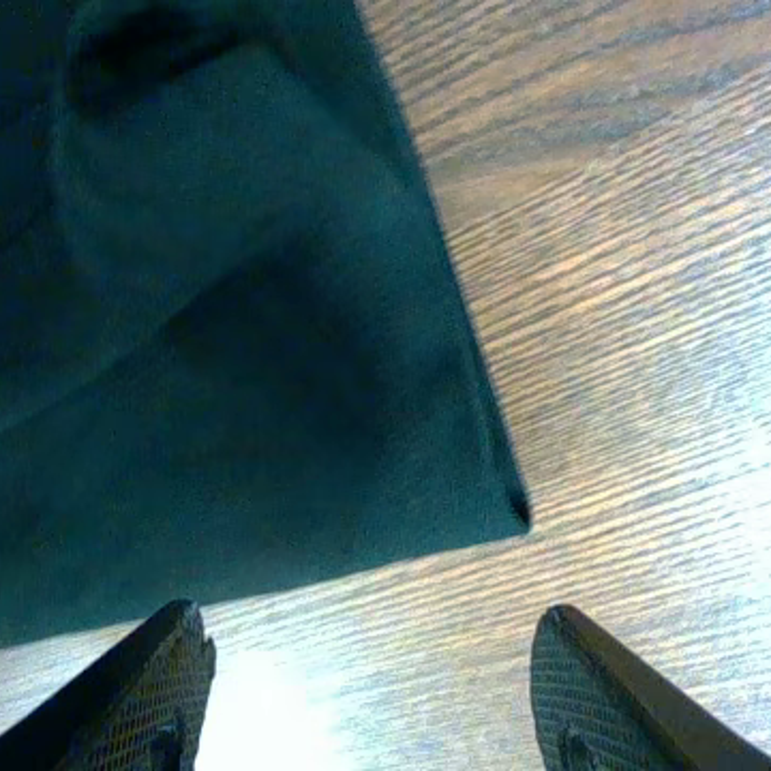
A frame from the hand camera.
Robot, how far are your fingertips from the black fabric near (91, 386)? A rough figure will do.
12 centimetres away.

